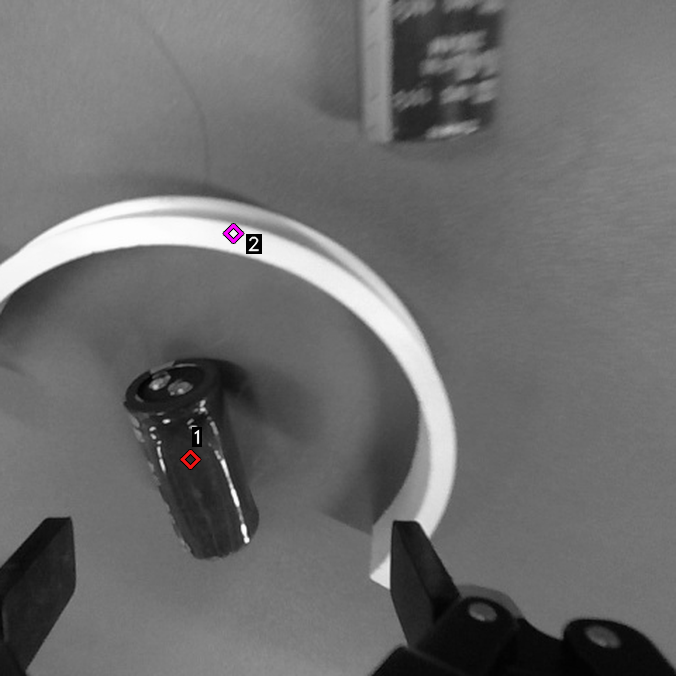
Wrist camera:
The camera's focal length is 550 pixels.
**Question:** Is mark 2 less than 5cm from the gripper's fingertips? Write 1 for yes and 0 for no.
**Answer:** 0

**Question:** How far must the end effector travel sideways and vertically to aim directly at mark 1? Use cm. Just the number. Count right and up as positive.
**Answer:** -1.2, 2.8

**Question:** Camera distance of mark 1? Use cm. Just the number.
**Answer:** 16.4

